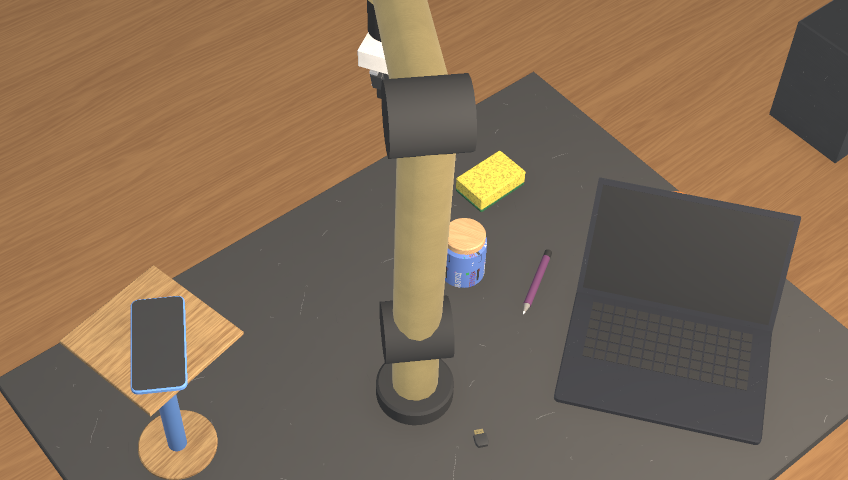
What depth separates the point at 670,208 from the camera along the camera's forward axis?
2.13 metres

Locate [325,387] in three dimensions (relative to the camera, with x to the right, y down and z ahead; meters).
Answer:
(-0.156, 0.233, 2.088)

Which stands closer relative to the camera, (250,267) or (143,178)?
(250,267)

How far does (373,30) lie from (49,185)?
1.73 m

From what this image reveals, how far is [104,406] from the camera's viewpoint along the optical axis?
2.06 m

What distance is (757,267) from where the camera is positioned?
2.13 metres

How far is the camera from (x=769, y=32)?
3.84m

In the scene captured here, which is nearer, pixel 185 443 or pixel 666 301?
pixel 185 443

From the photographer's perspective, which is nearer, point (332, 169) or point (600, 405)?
point (600, 405)

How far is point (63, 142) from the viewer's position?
3.51 metres

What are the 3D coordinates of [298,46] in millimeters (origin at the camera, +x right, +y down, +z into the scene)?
(-358, -551, 3765)

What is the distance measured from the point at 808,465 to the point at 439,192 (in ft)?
5.46

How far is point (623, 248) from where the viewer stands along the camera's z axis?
2165mm

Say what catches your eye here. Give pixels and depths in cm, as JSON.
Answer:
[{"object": "phone", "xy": [158, 345], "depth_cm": 177.1}, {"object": "marker", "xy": [537, 280], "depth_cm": 221.5}]

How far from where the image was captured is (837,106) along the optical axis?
3403 millimetres

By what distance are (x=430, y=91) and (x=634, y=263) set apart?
0.78 m

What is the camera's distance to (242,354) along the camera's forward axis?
2.12 m

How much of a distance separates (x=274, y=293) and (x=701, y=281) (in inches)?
27.72
